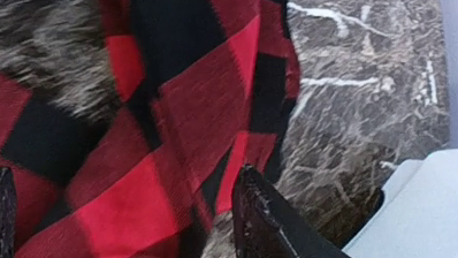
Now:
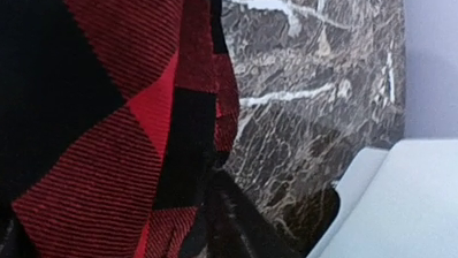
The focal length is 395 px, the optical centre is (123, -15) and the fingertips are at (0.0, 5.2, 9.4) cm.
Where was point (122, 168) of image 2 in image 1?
[223, 80]
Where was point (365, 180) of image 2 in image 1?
[409, 175]
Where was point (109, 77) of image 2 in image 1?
[219, 23]
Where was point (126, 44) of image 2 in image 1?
[228, 5]
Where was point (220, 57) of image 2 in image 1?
[287, 40]
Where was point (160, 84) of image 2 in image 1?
[247, 33]
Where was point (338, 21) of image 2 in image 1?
[380, 30]
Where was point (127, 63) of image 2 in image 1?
[228, 16]
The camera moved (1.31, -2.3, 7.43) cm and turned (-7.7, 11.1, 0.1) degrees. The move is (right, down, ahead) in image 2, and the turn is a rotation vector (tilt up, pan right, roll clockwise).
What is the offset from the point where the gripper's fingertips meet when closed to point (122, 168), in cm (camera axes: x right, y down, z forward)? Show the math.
Match in image 1: (223, 80)
Lens distortion: large, but it has little effect on this depth
Corrected for the turn = (223, 80) rotated by (7.7, -11.1, -0.1) degrees = (143, 23)
Disparity in y = 23 - 168 = -145 px
Pixels from centre = 23 - (-15) = 38 px
Depth = (focal length * move down - pixels from centre * move ahead) / disparity = (395 * (-2.3) - 38 * 7.43) / (-145) = (-908.5 - 282.34) / (-145) = -1190.84 / (-145) = 8.2 cm
Right of the camera: about 0.0 cm
Down from the camera: about 4.1 cm
Offset = (right, down, depth) - fingertips = (0.0, 4.1, 8.2) - (0.0, 5.2, 9.4) = (0.0, -1.1, -1.2) cm
Between the fingers? maybe
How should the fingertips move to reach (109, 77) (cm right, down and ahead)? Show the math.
Match in image 1: (219, 23)
Lens distortion: small
Corrected for the turn = (219, 23) rotated by (7.7, -11.1, -0.1) degrees = (140, -31)
Disparity in y = -31 - 77 = -108 px
Pixels from centre = -31 - (-15) = -16 px
Depth = (focal length * move down - pixels from centre * move ahead) / disparity = (395 * (-2.3) - (-16) * 7.43) / (-108) = (-908.5 - (-118.88)) / (-108) = -789.62 / (-108) = 7.3 cm
Right of the camera = (x - centre x) * depth / focal length = (109 - 123) * 7.3 / 395 = -0.3 cm
Down from the camera = (y - centre y) * depth / focal length = (77 - (-15)) * 7.3 / 395 = 1.7 cm
Offset = (right, down, depth) - fingertips = (-0.3, 1.7, 7.3) - (0.0, 5.2, 9.4) = (-0.3, -3.5, -2.1) cm
Between the fingers? no
